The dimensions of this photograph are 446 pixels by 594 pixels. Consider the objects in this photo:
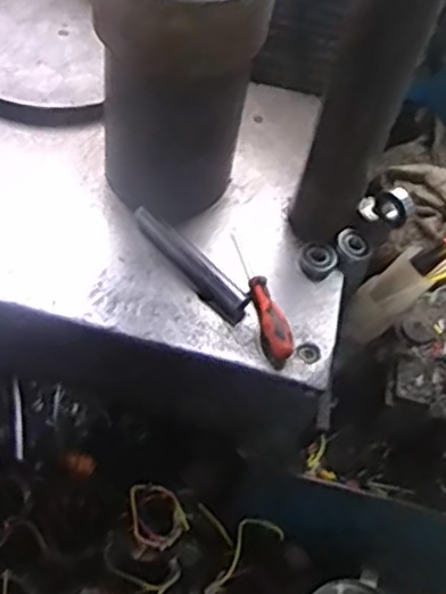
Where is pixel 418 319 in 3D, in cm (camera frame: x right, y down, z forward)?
(20.6, 2.3, 79.1)

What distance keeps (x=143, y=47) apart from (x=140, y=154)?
114 mm

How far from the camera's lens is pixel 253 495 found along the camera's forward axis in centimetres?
87.0

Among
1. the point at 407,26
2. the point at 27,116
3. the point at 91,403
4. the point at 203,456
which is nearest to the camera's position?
the point at 407,26

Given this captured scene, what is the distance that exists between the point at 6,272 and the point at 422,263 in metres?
0.404

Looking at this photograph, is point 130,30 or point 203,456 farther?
point 203,456

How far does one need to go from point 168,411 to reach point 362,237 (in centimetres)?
34.3

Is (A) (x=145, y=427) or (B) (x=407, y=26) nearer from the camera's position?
(B) (x=407, y=26)

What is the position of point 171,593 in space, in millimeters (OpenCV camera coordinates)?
(-62, 347, 878)

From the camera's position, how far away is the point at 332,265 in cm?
70.3

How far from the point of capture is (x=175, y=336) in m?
0.643

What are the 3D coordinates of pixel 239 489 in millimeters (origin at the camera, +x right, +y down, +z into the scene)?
(18, 220, 855)

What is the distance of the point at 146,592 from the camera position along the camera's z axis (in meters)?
0.863

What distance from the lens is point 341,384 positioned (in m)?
0.822

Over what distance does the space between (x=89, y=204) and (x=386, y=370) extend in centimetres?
34.8

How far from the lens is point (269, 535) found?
89.9cm

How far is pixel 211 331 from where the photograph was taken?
25.59 inches

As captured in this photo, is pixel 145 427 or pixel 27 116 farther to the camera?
pixel 145 427

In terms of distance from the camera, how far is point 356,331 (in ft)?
2.520

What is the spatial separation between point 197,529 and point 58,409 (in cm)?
24.4

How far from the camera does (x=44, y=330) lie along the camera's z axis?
0.663 meters

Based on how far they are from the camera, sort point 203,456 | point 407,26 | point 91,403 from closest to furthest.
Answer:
point 407,26 < point 203,456 < point 91,403

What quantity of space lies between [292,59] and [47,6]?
33.1 centimetres
